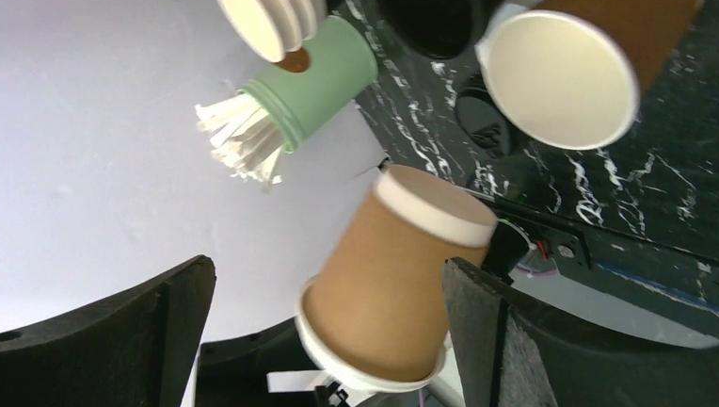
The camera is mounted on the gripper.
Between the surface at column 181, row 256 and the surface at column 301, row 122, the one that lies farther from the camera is the surface at column 181, row 256.
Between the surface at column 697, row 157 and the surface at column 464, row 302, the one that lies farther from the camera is the surface at column 697, row 157.
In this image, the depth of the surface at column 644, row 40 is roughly 19.9 cm.
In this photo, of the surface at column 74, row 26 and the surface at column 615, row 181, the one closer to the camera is the surface at column 615, row 181.
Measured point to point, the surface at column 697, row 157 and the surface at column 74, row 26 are 66.2 cm apart.
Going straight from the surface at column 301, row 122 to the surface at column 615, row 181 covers 34.0 cm.
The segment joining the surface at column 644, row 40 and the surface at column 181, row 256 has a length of 63.3 cm.
